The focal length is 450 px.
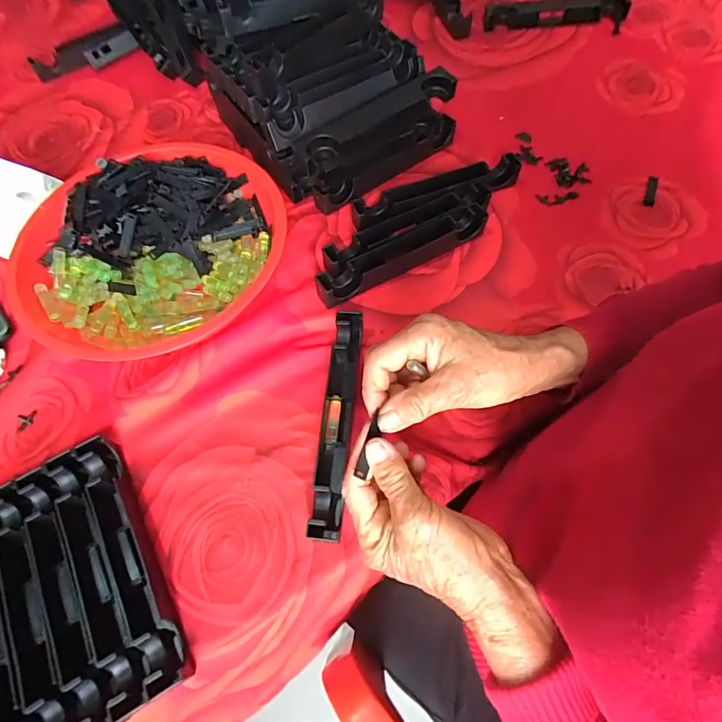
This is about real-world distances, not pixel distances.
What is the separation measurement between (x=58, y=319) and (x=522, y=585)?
1.393ft

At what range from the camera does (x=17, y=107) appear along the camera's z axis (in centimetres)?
64.0

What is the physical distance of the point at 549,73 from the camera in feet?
2.086

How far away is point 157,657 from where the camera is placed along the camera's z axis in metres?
0.309

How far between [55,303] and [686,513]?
1.579 feet

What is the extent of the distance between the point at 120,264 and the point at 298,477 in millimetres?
269

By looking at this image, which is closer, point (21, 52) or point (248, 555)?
point (248, 555)

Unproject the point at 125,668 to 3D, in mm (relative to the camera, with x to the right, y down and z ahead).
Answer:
(-163, 212, 311)

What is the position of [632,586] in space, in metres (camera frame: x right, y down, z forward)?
(0.115, 0.096, 0.196)

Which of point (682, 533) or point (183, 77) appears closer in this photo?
point (682, 533)

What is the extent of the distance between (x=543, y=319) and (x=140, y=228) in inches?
16.00

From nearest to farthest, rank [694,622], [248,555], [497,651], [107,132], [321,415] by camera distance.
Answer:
[694,622] < [497,651] < [248,555] < [321,415] < [107,132]

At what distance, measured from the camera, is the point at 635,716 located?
7.25 inches

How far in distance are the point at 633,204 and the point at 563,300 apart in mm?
160

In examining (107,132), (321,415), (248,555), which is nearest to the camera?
(248,555)

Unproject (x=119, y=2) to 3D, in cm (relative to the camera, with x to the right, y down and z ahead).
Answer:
(-36.1, -53.7, 65.5)

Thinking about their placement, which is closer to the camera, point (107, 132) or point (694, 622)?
point (694, 622)

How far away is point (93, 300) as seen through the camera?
0.419 meters

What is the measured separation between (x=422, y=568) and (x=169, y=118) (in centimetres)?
64.3

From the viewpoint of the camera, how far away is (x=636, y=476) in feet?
0.742

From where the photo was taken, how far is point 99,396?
1.371 ft

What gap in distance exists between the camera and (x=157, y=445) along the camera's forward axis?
393mm

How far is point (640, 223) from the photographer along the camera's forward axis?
498 mm
